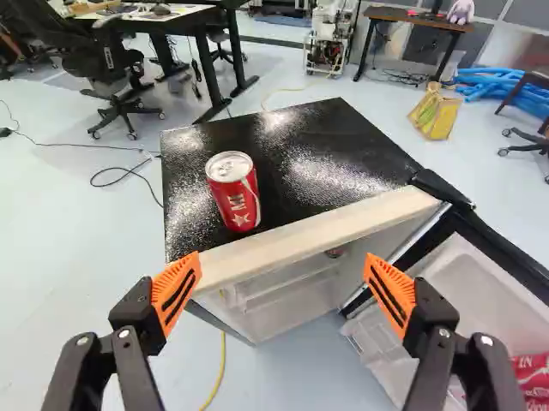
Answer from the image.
The nearer to the camera, of pixel (363, 387) and pixel (486, 256), is pixel (486, 256).
The real-world distance between the yellow bag at pixel (437, 111) and pixel (279, 194) is approximately 2.053 meters.
The camera sees the yellow bag at pixel (437, 111) at a depth of 1.704 meters.
The distance between the lens and the red can at pixel (234, 192) is 0.255 meters.
The z-distance from the camera to pixel (515, 123) is 2.043 meters.
Pixel (75, 272) lies at roughly 1.060 meters from the camera.
Comparing how far pixel (328, 119) and pixel (279, 194) are from the camera, the farther is pixel (328, 119).
Looking through the camera, pixel (510, 100) is about 2.030 meters away.
